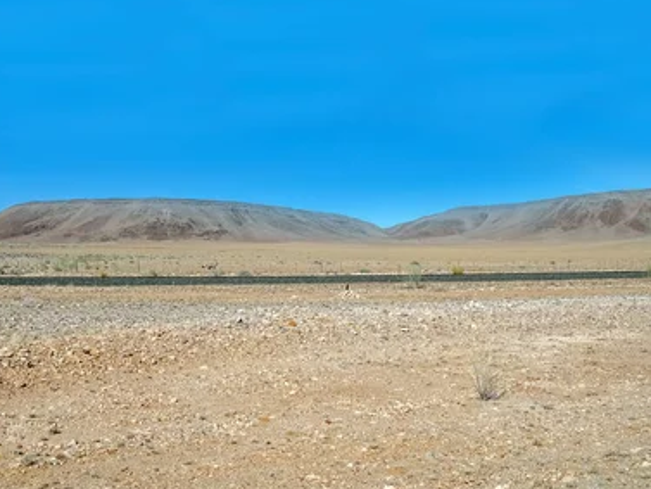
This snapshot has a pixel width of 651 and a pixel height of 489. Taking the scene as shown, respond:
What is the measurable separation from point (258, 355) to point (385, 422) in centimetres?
449

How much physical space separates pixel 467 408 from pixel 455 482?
251cm

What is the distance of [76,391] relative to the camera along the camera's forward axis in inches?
379

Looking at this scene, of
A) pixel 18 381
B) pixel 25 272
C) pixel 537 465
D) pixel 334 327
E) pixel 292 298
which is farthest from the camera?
pixel 25 272

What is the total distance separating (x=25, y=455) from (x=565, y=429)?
533 centimetres

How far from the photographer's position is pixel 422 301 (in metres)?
23.7

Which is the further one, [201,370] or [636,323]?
[636,323]

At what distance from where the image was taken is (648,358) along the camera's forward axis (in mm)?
12055

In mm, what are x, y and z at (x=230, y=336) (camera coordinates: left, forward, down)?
(1761, 13792, 1697)

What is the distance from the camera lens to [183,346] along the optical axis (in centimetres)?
1261

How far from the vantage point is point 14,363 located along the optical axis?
10621mm

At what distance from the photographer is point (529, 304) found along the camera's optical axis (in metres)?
21.5

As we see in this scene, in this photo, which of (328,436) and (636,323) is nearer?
(328,436)

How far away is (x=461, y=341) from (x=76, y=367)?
22.8ft

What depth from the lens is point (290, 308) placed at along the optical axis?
20.7 metres

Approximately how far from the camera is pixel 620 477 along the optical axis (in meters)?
6.13

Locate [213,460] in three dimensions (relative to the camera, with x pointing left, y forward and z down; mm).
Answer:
(1035, 6919, 1991)

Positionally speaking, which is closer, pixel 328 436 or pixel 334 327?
pixel 328 436

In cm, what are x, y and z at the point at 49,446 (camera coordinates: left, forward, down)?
(270, 735, 197)

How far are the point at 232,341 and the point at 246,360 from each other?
152 centimetres

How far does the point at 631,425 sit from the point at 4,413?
22.5 ft

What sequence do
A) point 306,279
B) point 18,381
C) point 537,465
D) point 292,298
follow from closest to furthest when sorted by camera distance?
1. point 537,465
2. point 18,381
3. point 292,298
4. point 306,279

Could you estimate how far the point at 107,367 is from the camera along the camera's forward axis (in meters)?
11.0
